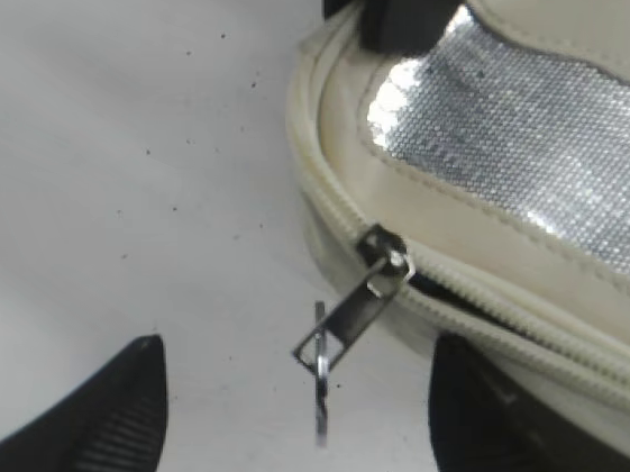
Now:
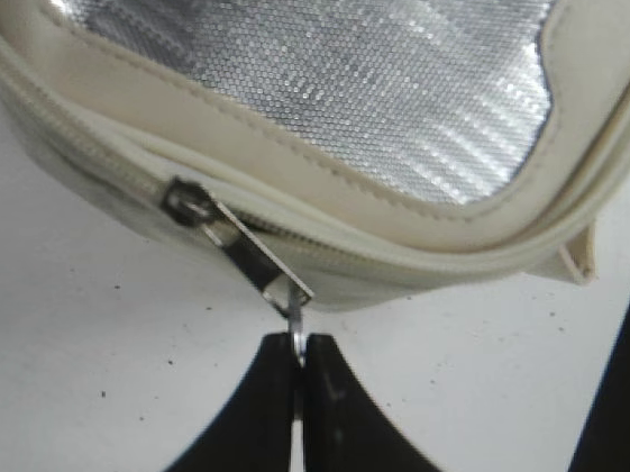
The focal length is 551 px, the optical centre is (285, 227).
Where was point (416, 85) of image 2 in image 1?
out of view
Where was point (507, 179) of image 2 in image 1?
out of view
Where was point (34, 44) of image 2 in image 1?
[354, 173]
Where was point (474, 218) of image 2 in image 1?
out of view
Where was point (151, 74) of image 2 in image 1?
[458, 201]
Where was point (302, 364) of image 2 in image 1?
on the gripper
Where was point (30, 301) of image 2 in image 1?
[257, 389]
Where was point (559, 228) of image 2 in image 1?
out of view
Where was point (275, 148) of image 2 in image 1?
[594, 284]
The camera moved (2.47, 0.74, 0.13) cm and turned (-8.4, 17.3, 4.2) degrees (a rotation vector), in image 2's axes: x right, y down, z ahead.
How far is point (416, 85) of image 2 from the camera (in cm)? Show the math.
Same point in image 1: out of view, so can't triangulate
Estimated depth ≈ 12.0 cm
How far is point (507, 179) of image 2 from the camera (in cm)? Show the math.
Same point in image 1: out of view, so can't triangulate
Estimated depth ≈ 12.2 cm
